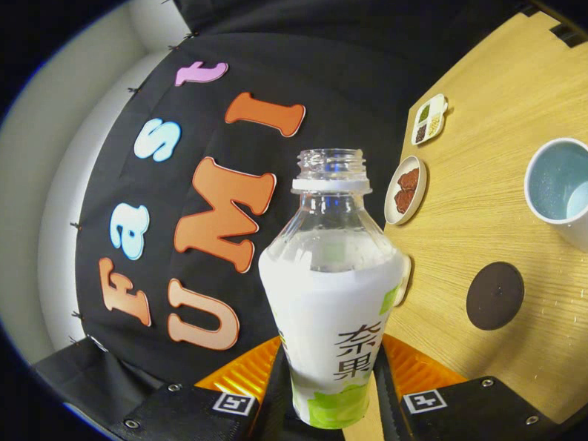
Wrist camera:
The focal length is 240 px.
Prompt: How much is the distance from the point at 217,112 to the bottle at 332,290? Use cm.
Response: Around 97.4 centimeters

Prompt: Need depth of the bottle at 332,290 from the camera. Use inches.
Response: Around 3.0 inches

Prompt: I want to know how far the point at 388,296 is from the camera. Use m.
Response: Around 0.082 meters

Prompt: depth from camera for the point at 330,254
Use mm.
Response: Around 83 millimeters

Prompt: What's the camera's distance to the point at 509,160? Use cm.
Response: Around 25.7 centimeters

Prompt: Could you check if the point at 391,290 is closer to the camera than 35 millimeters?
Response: No

